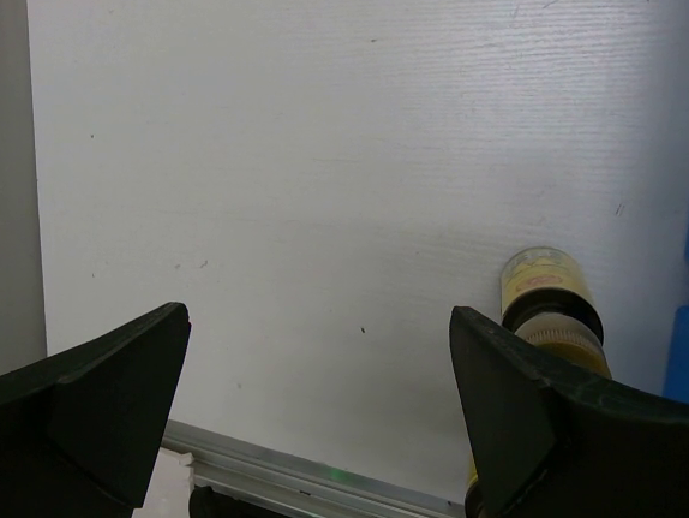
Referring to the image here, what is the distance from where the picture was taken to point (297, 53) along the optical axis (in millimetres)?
307

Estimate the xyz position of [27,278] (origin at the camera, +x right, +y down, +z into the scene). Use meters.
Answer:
(-0.311, 0.019, 0.449)

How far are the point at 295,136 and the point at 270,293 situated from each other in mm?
112

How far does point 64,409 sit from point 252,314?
0.879 feet

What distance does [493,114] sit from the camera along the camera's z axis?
0.894 feet

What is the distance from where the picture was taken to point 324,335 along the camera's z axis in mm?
331

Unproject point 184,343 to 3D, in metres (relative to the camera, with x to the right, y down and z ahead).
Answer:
(-0.051, 0.027, 0.148)

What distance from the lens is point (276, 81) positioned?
31.5cm

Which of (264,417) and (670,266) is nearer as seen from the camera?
(670,266)

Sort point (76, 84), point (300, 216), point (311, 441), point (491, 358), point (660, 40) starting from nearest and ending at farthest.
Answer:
point (491, 358) < point (660, 40) < point (300, 216) < point (311, 441) < point (76, 84)

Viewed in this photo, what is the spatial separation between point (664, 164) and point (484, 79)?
10.4cm

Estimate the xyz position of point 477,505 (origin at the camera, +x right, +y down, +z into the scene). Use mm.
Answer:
(55, 103, 196)

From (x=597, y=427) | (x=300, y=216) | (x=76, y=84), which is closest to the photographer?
(x=597, y=427)

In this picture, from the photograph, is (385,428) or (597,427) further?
(385,428)

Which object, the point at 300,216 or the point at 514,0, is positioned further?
the point at 300,216

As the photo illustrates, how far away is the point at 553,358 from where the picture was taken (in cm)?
9.9

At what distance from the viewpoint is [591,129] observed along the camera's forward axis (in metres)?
0.257

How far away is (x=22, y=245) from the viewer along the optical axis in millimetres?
443

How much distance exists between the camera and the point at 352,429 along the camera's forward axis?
33.5cm

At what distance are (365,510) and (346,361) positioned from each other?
0.118m

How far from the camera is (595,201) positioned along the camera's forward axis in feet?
0.856

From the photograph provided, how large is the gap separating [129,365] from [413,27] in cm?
25.3

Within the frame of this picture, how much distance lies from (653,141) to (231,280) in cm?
27.8
